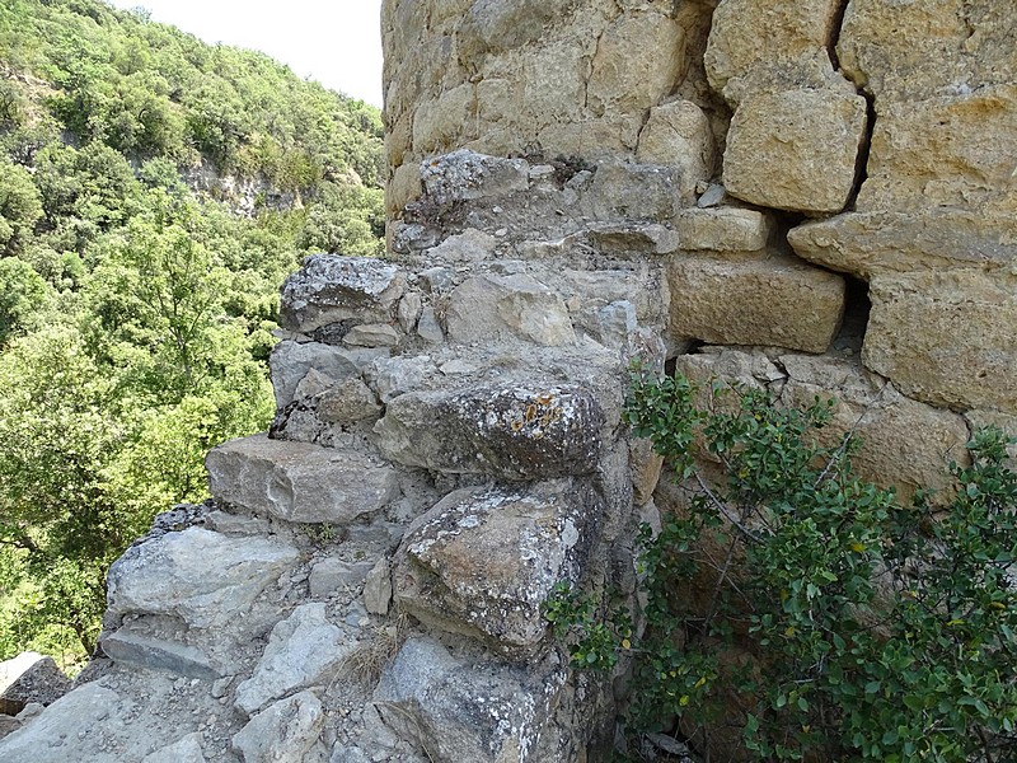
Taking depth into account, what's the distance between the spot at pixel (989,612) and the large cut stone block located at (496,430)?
0.93m

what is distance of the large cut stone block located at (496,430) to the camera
1.47m

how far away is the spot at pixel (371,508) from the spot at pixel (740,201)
1.30m

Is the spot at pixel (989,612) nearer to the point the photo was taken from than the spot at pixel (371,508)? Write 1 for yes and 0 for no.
1

